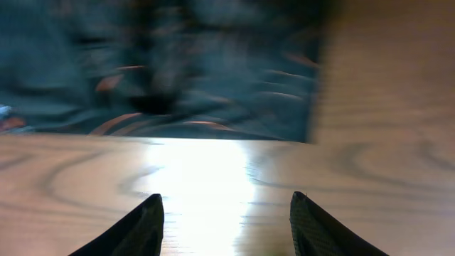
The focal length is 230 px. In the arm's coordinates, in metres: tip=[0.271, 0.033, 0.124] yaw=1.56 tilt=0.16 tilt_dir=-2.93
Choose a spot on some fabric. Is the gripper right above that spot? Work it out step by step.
Fabric: at (201, 64)
Spot straight below the gripper: (231, 125)
Offset right in the image ≈ -0.028 m
Offset up in the image ≈ 0.058 m
Image right, in the arm's axes = (cos(yaw), sin(yaw)) = (cos(1.56), sin(1.56)) = (0.011, 1.000)
Image up, in the arm's axes = (-sin(yaw), cos(yaw)) = (-1.000, 0.011)
Move = offset right × image right + offset up × image up = -0.028 × (0.011, 1.000) + 0.058 × (-1.000, 0.011) = (-0.058, -0.027) m
Goal = tip + move = (0.271, 0.033) + (-0.058, -0.027) = (0.213, 0.006) m
Distance to move = √((-0.058)² + (-0.027)²) = 0.064 m
Lined up (within 0.02 m)? 0.064 ≥ 0.02, so no
